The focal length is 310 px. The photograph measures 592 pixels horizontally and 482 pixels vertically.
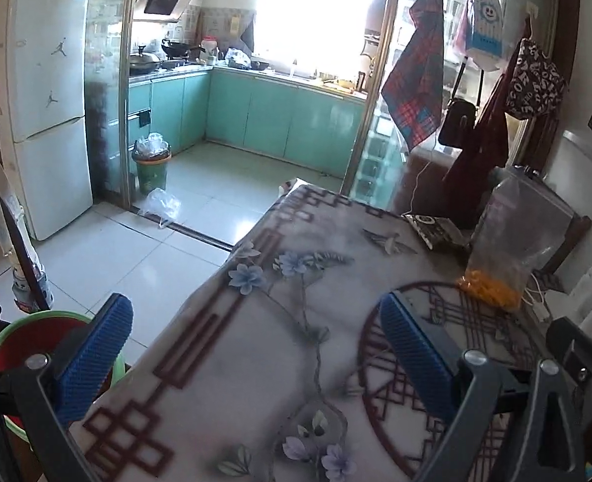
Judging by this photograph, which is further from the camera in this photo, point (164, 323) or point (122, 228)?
point (122, 228)

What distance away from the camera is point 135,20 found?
174.4 cm

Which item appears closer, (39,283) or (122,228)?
(39,283)

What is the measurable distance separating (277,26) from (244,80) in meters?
0.794

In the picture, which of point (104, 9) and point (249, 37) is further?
point (249, 37)

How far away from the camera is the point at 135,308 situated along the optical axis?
1.185 metres

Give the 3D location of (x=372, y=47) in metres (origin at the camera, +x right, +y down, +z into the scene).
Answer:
(0.779, -1.758, 2.378)

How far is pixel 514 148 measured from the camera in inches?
38.86

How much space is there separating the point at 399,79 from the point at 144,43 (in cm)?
232.6

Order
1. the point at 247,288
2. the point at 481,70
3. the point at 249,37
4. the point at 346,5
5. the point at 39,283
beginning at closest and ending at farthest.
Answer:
1. the point at 247,288
2. the point at 39,283
3. the point at 481,70
4. the point at 346,5
5. the point at 249,37

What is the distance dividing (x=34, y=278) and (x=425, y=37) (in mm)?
1363

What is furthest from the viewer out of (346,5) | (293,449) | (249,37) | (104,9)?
(249,37)

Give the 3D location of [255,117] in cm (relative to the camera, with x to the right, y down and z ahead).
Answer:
(-35.9, -112.9, 262.4)

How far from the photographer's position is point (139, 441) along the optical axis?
0.778ft

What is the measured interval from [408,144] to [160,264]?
1267 mm

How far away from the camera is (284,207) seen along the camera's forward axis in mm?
666

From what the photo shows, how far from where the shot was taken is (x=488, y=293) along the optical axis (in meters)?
0.529

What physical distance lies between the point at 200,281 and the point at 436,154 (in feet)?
3.966

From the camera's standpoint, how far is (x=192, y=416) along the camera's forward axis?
28.0cm

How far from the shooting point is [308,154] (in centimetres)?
269.9

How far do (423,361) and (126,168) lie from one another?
187.6cm

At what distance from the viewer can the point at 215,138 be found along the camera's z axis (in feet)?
9.312

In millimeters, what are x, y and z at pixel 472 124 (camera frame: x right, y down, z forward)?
(671, -401, 938)
